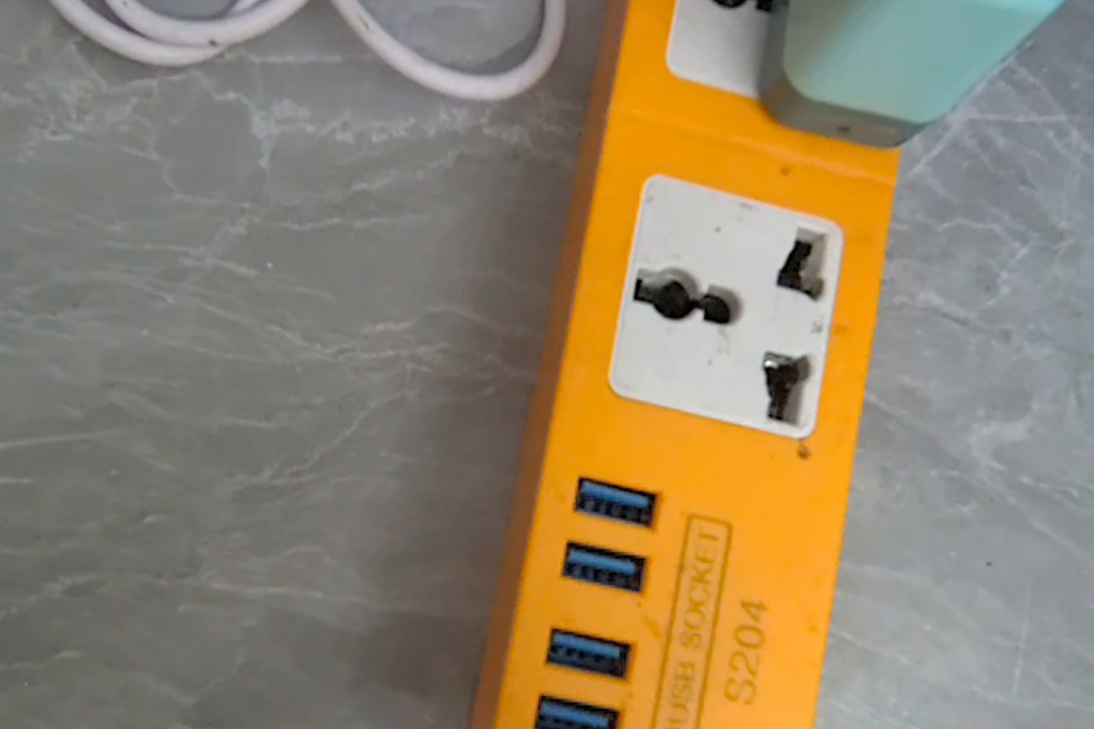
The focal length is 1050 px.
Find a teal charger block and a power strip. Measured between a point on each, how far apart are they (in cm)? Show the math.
Teal charger block: at (883, 43), depth ~ 13.9 cm
Power strip: at (653, 662), depth ~ 15.7 cm
Difference across the image ~ 8.5 cm
Depth difference = 15.7 - 13.9 = 1.8 cm
Straight-line distance = sqrt(difference across the image**2 + depth difference**2) = sqrt(8.5**2 + 1.8**2) = 8.7 cm
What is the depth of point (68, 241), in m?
0.182
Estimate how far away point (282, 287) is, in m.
0.186
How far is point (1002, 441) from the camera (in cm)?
20.1
